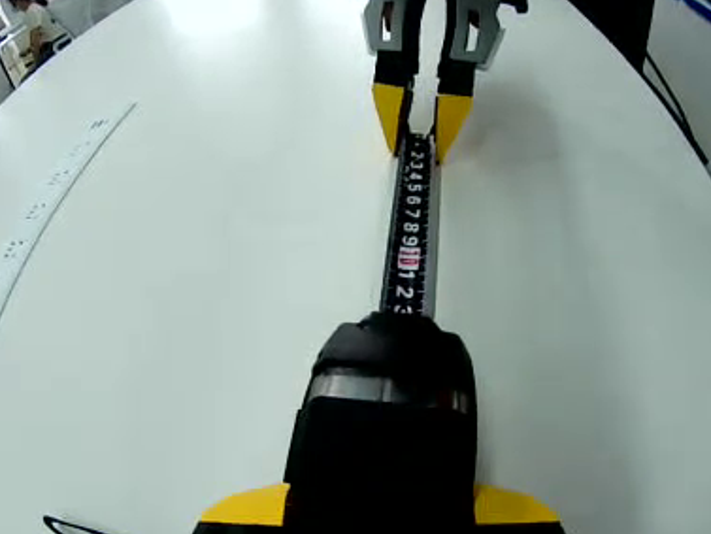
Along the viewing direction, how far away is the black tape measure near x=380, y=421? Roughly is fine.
Its depth is about 8 centimetres.
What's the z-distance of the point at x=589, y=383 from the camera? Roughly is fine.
That's 16 centimetres.
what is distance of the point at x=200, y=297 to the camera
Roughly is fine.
21 centimetres, roughly.
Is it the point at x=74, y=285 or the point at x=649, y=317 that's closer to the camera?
The point at x=649, y=317 sits closer.
